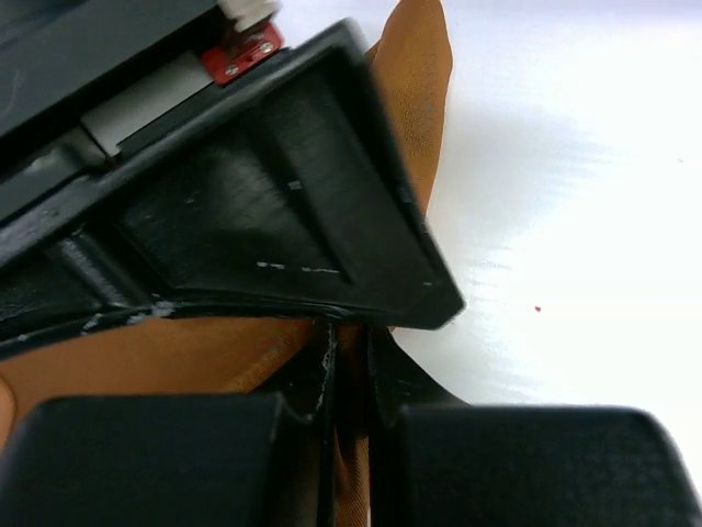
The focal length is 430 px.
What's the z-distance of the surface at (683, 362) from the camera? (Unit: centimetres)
13.8

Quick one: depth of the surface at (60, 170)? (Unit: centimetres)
6.6

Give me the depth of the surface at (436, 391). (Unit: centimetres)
8.6

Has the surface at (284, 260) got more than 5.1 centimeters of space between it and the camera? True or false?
true

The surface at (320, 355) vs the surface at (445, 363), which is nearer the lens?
surface at (320, 355)

